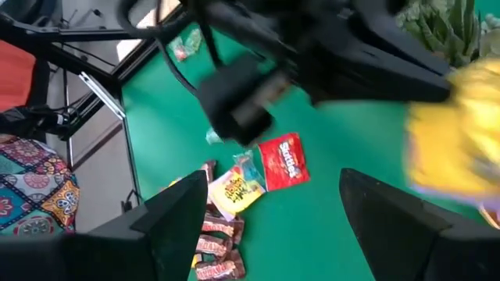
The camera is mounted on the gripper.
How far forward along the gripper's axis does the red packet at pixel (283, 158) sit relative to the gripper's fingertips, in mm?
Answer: approximately 283 millimetres
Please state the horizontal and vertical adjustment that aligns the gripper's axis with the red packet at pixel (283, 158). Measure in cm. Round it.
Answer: right: 5 centimetres / down: 12 centimetres
